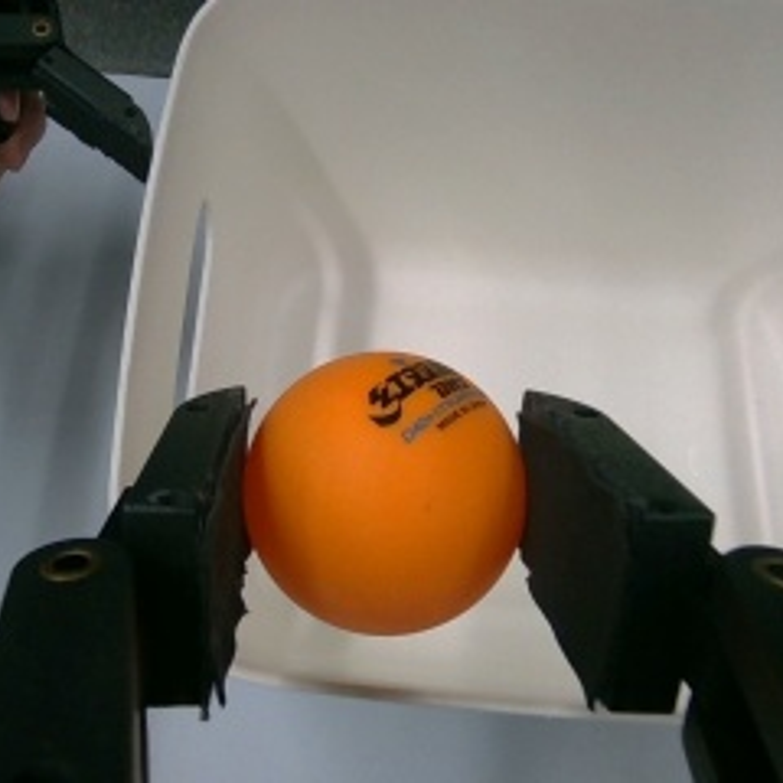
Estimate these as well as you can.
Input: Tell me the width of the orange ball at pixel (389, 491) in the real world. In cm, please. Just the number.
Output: 3.2
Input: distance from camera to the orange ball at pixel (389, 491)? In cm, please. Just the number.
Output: 7.3
